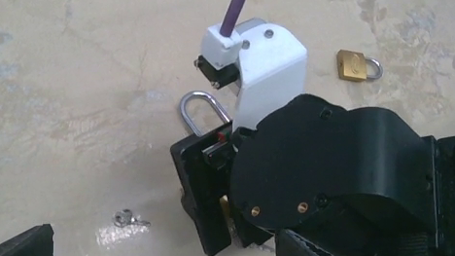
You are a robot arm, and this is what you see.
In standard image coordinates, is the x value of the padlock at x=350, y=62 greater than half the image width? yes
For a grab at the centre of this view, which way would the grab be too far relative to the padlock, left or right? left
